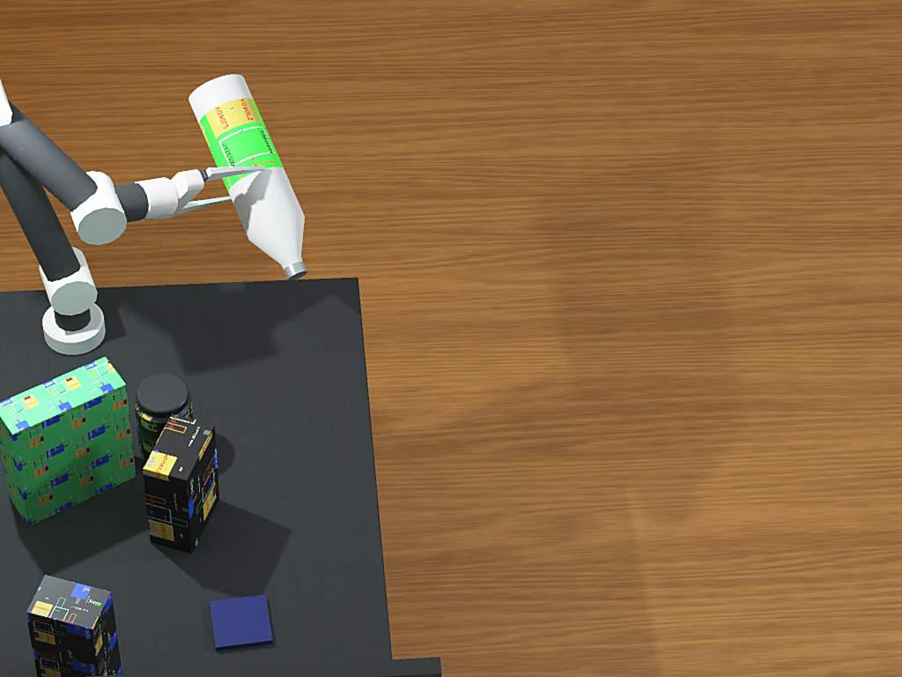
- Is the distance from the camera to the box at [66, 441] smaller than the distance from the camera to the spot at pixel [391, 33]?
= Yes
- Distance of the spot at pixel [97, 429] from the lens in feet? Leave out the unit.
= 9.7
- Distance from the jar at [158, 407] to the spot at pixel [129, 457] in feet? Leave out the unit.
= 0.3
- Can you tell how far the spot at pixel [137, 301] is from the camera in feet? Leave out the unit.
= 10.9
- Camera-to-jar at [158, 407] range in feet? Leave out the unit.
= 9.9
- Please report the distance between the lens and the tile at [240, 622]. Measure in feet. Leave out the unit.
= 9.5
- Is the spot at pixel [204, 177] less than 20 ft out from the lens?
= Yes
